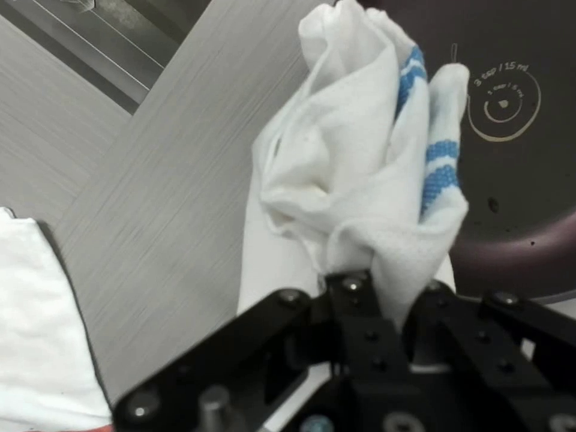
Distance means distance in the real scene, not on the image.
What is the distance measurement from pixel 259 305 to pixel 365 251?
3.9 cm

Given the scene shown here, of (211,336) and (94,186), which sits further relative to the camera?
(94,186)

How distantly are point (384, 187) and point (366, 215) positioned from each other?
0.010m

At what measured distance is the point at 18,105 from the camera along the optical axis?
1.214ft

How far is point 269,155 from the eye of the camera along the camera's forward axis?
15.6cm

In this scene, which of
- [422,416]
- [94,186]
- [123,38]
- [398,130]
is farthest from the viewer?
[94,186]

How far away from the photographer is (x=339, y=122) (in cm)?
14.7

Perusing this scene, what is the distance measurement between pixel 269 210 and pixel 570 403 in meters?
0.101

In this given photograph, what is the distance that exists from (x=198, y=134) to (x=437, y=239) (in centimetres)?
28.6

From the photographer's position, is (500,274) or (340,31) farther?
(500,274)

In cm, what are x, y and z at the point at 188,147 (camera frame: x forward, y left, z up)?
(38.0, 8.6, 6.0)

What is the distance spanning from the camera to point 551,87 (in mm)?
351

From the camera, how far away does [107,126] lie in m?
0.375

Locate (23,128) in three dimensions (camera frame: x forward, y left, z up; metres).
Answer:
(0.376, 0.228, 0.076)

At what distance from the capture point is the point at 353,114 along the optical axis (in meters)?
0.147

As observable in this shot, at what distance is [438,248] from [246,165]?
0.897 ft

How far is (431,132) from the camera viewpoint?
150 millimetres

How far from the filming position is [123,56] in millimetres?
360

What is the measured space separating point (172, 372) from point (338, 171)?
0.084 metres

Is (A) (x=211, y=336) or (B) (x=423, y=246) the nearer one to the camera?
(A) (x=211, y=336)

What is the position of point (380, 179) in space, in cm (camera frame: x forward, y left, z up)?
(13.6, -2.8, 1.1)

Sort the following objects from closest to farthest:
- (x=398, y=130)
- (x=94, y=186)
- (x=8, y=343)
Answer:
(x=398, y=130) → (x=94, y=186) → (x=8, y=343)

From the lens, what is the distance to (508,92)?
1.156 feet
